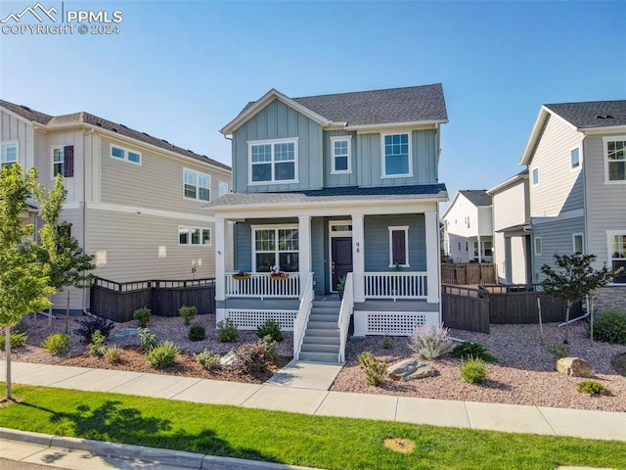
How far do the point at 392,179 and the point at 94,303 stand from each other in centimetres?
1241

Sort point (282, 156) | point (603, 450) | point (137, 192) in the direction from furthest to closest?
point (137, 192) → point (282, 156) → point (603, 450)

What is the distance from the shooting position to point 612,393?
727 centimetres

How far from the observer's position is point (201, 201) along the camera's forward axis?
2131 centimetres

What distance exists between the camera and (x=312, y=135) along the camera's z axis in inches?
553

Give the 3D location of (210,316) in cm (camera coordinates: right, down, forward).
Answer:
(-413, 330, 1500)

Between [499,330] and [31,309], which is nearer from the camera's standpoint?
[31,309]

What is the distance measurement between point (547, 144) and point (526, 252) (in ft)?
20.1

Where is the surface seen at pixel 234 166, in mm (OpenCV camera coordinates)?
(-3140, -2711, 14789)

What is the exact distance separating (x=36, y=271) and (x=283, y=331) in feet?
23.3

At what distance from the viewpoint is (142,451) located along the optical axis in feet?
17.4

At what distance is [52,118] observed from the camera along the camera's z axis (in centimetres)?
1551

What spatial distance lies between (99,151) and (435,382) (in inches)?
584

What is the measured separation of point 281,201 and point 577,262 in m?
9.06

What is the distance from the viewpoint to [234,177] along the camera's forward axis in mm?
14828

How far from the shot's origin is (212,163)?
22688 mm

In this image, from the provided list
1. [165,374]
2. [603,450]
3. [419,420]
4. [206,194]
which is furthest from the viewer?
[206,194]

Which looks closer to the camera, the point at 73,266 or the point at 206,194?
the point at 73,266

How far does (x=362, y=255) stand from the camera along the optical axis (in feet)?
39.8

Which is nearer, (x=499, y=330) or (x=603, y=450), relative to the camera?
(x=603, y=450)

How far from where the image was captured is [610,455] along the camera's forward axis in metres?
4.95

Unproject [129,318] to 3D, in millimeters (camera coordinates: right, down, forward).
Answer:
(-7079, 3228, 14312)

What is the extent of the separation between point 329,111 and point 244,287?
26.0 feet
